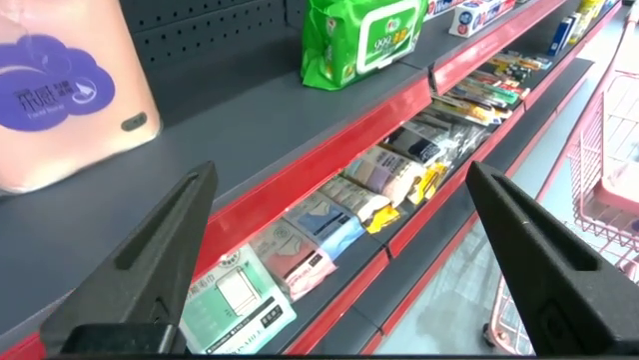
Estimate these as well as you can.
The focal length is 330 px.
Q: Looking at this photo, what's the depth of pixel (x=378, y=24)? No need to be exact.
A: around 392 mm
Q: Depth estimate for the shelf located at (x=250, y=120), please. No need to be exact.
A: around 375 mm
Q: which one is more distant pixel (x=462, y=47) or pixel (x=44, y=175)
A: pixel (x=462, y=47)
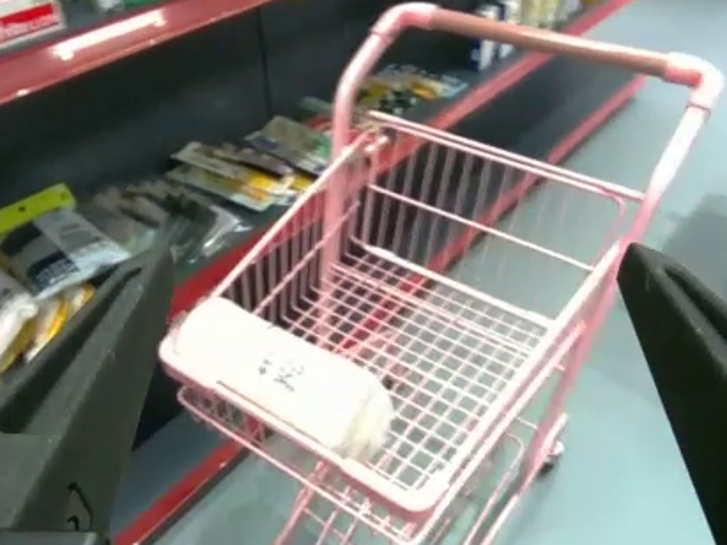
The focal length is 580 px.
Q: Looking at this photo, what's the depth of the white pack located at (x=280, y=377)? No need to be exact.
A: around 522 mm
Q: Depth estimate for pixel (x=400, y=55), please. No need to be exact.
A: around 1507 mm
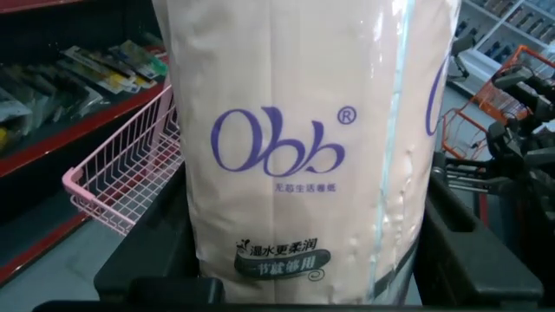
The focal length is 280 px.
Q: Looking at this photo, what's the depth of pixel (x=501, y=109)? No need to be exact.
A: around 2365 mm
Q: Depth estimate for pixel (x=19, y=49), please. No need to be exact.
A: around 908 mm
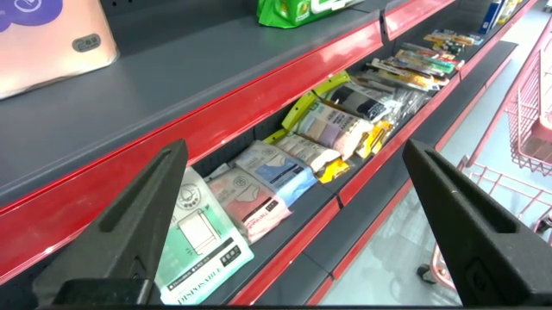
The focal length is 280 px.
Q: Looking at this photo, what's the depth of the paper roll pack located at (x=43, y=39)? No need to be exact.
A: around 256 mm
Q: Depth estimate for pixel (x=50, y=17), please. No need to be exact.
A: around 252 mm
